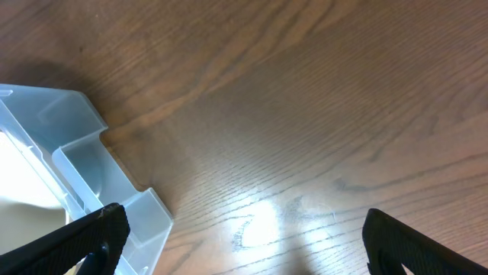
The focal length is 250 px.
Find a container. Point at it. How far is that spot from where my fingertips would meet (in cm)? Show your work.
Where the fingertips would meet: at (241, 227), depth ≈ 9.5 cm
Container: at (53, 125), depth ≈ 27.7 cm
Ahead = object depth - fingertip depth = 27.7 - 9.5 = 18.2 cm
Right of the fingertips ≈ -21.2 cm
Down from the fingertips ≈ -4.7 cm
Distance = √(ahead² + right² + down²) = √(18.2² + (-21.2)² + (-4.7)²) = 28.3 cm
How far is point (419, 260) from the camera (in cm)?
6.3
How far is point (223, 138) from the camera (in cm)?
33.0
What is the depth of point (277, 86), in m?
0.31
